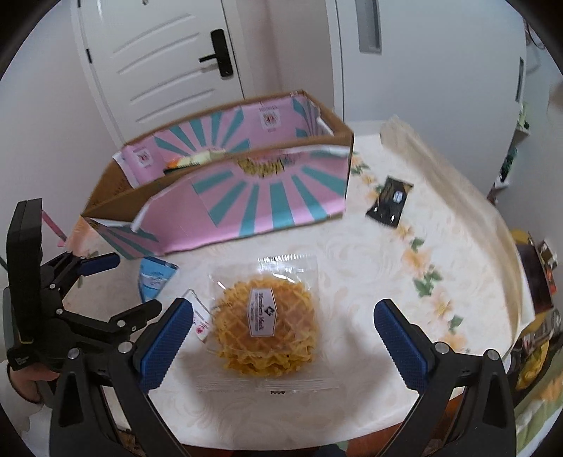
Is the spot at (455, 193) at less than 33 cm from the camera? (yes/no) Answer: Yes.
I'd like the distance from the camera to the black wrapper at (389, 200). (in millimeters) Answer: 243 mm.
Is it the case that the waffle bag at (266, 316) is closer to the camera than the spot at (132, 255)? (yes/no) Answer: Yes.
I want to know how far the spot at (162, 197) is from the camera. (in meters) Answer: 0.170 m.
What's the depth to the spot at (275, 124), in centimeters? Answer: 30.1 cm.
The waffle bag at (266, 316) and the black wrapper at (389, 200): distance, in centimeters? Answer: 20.0 cm.
